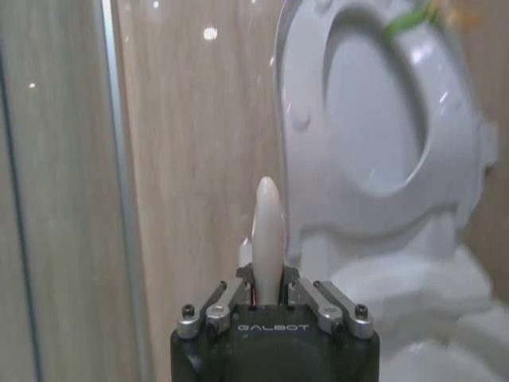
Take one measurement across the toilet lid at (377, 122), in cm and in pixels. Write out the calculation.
Physical size ≈ 38.1 cm
Edges: (280, 129), (478, 115)
Apparent size = √((478 - 280)² + (129 - 115)²) = 198 px
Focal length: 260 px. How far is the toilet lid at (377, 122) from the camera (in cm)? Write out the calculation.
Distance from the camera = focal length × physical size / apparent size = 260 × 38.1 / 198 = 50.0 cm
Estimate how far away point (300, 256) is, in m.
0.51
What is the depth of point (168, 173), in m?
0.81
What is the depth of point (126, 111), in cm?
78.6
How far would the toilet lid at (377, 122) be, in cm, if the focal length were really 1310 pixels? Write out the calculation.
Distance from the camera = focal length × physical size / apparent size = 1310 × 38.1 / 198 = 252.1 cm
